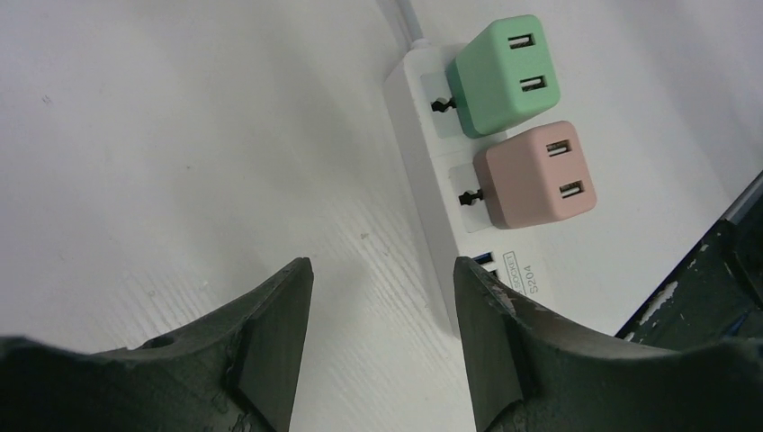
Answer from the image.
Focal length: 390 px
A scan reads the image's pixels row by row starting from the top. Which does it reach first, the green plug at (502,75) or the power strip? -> the green plug
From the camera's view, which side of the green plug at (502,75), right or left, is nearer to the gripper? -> left
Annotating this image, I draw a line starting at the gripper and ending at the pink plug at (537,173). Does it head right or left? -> right
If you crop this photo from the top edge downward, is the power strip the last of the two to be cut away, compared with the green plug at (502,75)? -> yes
